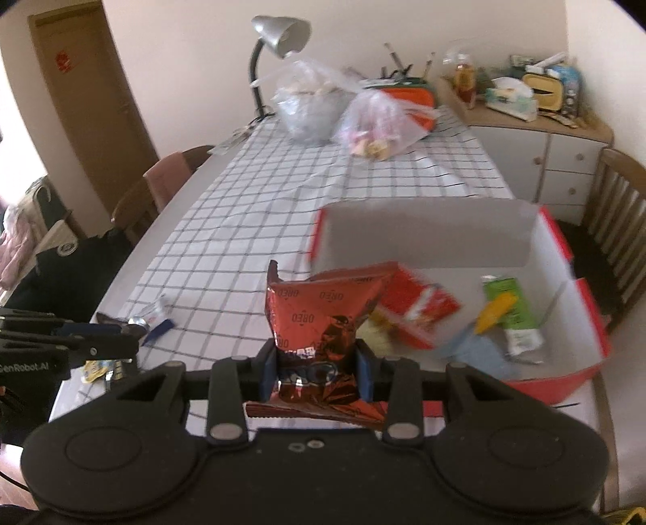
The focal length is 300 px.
How far do you reckon pixel column 378, row 292 is from the long table at column 226, row 225, in cm? Digits only.
47.9

How far is pixel column 376, row 110 from where the picture was taken, in cm? Digits only.
56.9

Find the depth of the desk lamp. (Unit: cm) Digits only.
60.6

What's farther from the viewpoint: pixel column 112, row 126 or pixel column 473, row 71?
pixel column 112, row 126

Depth check: is pixel column 223, row 106 in front of the cluttered low sideboard from the camera's point of view? (yes/no)
No.

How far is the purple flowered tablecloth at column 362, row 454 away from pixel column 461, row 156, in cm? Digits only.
No purple flowered tablecloth visible.

